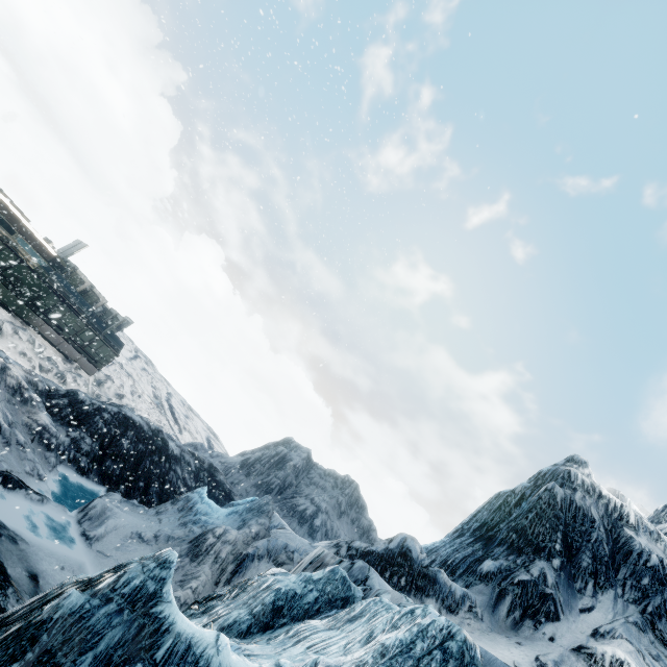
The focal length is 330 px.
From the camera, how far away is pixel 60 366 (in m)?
24.0

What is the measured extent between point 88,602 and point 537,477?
24.8 m

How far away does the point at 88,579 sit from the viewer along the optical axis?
3.82m

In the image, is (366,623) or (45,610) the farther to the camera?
(366,623)

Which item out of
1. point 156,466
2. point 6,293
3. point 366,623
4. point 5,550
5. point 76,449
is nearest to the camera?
point 366,623

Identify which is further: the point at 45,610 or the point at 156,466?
the point at 156,466

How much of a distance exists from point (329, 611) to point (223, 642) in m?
2.82

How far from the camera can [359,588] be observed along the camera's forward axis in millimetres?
6688

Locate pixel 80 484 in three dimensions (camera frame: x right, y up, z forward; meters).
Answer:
(-10.58, -6.30, 13.96)

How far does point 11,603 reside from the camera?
20.0ft

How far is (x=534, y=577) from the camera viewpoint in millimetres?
15047

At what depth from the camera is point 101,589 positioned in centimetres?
360

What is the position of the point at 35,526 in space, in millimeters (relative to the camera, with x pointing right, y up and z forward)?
(-8483, -5512, 9508)

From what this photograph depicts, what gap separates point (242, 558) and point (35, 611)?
955 cm

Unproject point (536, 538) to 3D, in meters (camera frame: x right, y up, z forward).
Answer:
(10.29, -10.39, 16.92)

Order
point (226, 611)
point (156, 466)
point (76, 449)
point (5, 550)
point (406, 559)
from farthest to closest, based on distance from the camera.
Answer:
point (156, 466), point (76, 449), point (406, 559), point (5, 550), point (226, 611)

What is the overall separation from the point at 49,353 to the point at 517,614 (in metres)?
31.3

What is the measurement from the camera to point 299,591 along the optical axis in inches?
241

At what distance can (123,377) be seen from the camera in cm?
3747

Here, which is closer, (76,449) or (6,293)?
(76,449)

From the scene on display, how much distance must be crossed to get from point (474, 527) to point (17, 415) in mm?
22756

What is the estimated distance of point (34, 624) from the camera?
3.22 m

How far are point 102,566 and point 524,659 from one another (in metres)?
14.4
